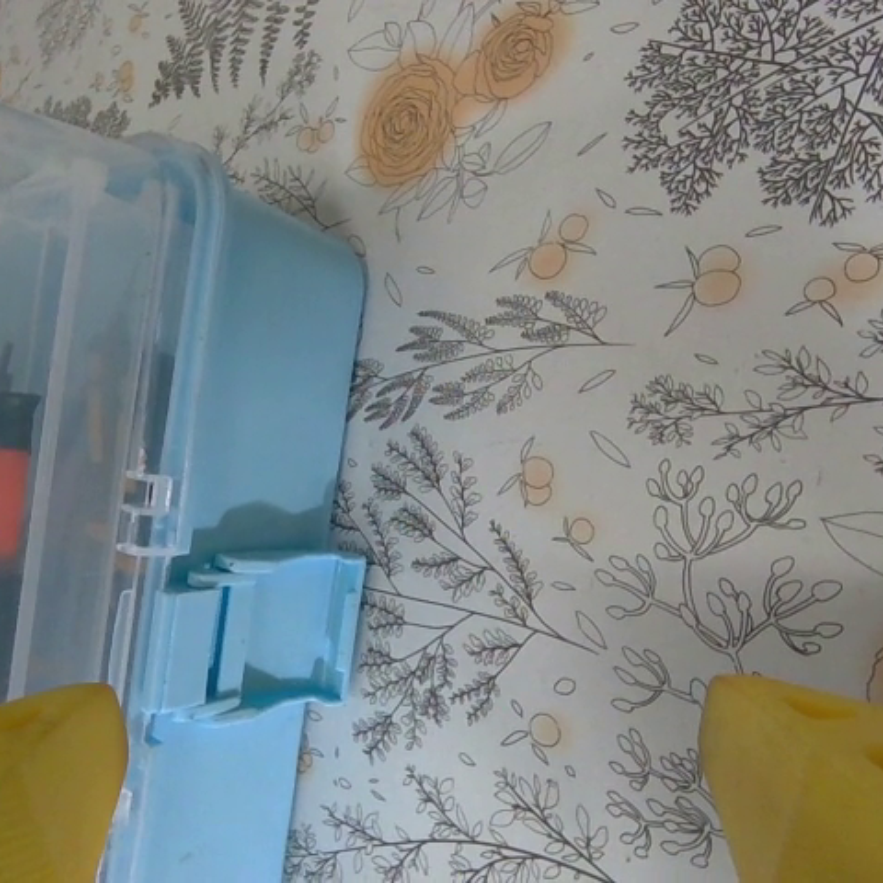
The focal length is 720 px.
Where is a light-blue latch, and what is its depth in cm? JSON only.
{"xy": [258, 630], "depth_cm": 20.8}
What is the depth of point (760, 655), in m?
0.163
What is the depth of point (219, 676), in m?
0.196
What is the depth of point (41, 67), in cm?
41.3
